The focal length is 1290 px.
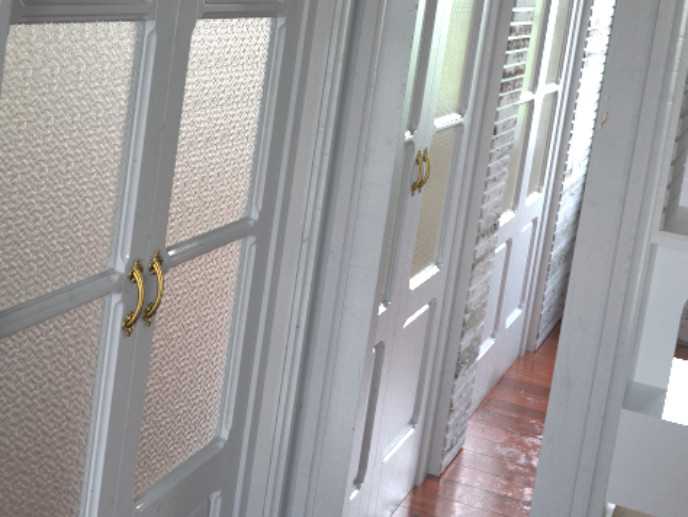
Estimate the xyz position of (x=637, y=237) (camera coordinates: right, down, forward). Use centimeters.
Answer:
(55, -4, 243)

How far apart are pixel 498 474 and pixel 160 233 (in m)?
2.60

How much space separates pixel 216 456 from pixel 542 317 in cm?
345

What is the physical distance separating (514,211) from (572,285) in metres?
2.43

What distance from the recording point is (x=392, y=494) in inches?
154

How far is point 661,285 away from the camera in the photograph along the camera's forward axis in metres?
2.64

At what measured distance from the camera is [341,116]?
2.58 m

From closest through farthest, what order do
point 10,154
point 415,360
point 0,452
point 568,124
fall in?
point 10,154, point 0,452, point 415,360, point 568,124

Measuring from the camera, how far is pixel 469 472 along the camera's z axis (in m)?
4.35

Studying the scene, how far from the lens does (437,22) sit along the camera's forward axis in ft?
10.8

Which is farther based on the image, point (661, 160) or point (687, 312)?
point (687, 312)

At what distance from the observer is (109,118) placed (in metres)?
1.80

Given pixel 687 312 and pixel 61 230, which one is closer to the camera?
pixel 61 230

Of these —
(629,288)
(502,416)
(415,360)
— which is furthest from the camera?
(502,416)

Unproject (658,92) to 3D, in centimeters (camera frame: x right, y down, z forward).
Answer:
(58, -30, 236)

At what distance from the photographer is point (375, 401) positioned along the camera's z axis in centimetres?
350

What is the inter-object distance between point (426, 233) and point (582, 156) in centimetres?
244

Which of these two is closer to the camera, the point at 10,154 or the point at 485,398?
the point at 10,154

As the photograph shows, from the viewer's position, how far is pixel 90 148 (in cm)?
177

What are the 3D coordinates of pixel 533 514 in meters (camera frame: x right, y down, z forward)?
(0.37, 0.50, 2.61)

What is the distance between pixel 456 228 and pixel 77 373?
223 cm

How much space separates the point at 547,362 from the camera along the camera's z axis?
18.5 feet

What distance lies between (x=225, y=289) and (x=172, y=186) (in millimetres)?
393
